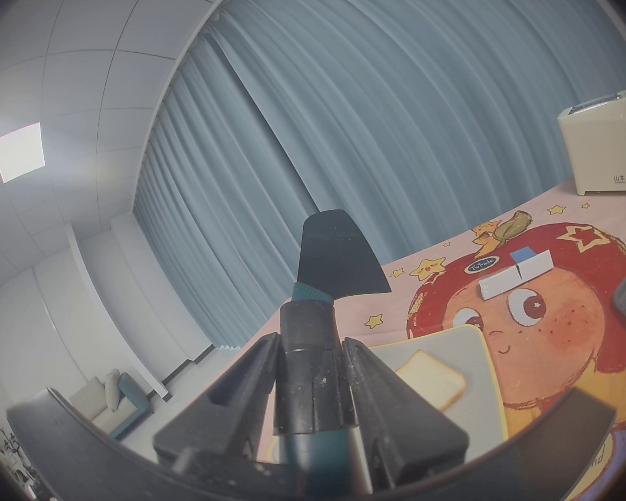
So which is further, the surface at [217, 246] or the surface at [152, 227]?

the surface at [152, 227]

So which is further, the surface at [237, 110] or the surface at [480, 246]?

the surface at [237, 110]

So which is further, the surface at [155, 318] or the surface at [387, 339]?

the surface at [155, 318]

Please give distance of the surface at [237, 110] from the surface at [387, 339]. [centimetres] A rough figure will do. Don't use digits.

one hundred thirty-nine centimetres

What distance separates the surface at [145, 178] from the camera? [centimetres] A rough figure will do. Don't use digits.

one hundred eighty-six centimetres

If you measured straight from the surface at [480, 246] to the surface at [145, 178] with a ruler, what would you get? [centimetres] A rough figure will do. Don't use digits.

three hundred nine centimetres

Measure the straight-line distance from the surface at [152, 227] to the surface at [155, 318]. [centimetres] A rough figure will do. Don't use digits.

one hundred forty-two centimetres

